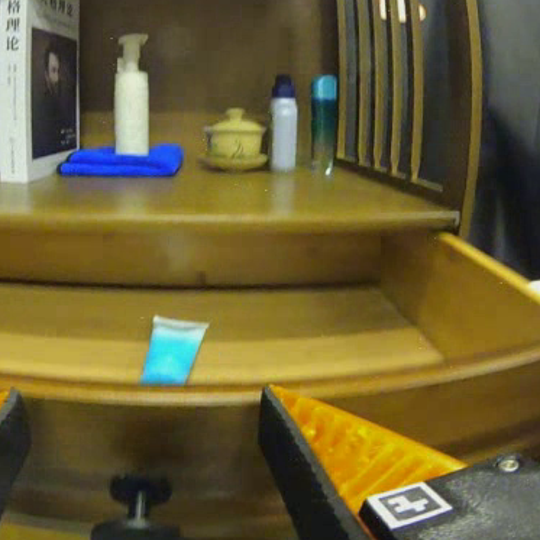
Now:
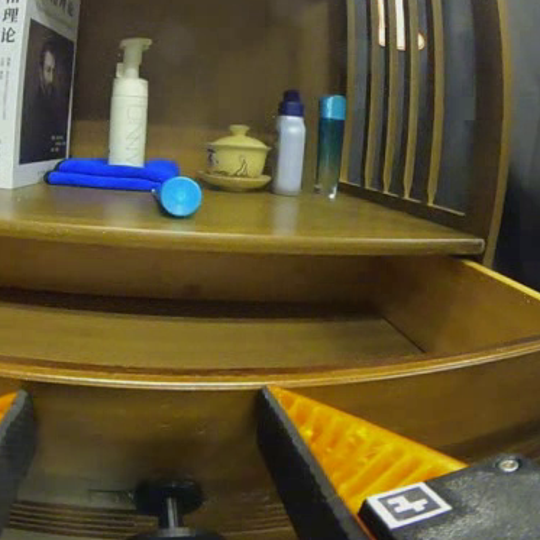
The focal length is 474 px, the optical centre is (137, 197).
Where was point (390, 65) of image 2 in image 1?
[374, 46]
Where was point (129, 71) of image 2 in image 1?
[129, 65]
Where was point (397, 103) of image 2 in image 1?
[382, 82]
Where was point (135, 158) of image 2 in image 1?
[139, 146]
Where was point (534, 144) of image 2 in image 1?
[539, 109]
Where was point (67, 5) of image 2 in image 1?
[66, 7]
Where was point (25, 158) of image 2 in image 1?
[38, 153]
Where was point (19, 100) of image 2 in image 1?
[28, 102]
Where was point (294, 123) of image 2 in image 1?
[287, 105]
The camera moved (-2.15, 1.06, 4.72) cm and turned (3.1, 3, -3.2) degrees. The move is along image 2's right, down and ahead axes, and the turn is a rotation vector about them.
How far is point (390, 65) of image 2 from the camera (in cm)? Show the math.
Same point in image 1: (374, 46)
Lens distortion: too large to triangulate
Estimated depth ≈ 48.8 cm
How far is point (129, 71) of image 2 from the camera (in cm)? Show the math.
Same point in image 1: (129, 65)
Lens distortion: too large to triangulate
Estimated depth ≈ 55.2 cm
